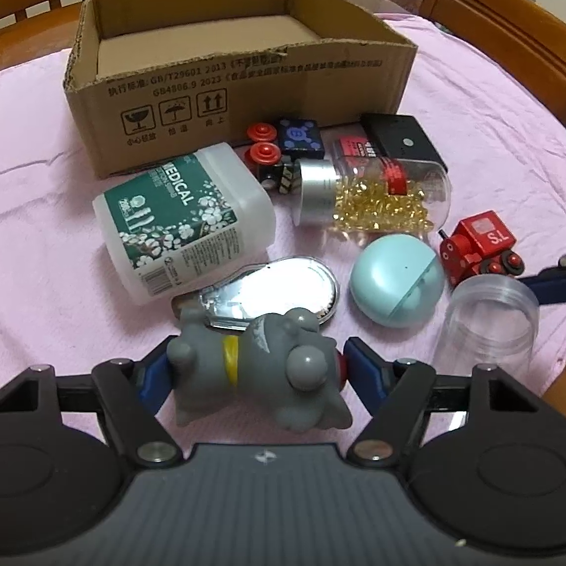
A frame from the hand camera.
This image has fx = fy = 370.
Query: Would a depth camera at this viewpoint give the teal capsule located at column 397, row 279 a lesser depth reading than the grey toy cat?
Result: No
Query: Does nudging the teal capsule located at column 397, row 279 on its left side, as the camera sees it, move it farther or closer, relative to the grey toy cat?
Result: Farther
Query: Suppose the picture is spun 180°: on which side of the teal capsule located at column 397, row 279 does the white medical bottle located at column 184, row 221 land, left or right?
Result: Right
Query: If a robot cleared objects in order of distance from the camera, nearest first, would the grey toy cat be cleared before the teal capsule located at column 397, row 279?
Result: Yes
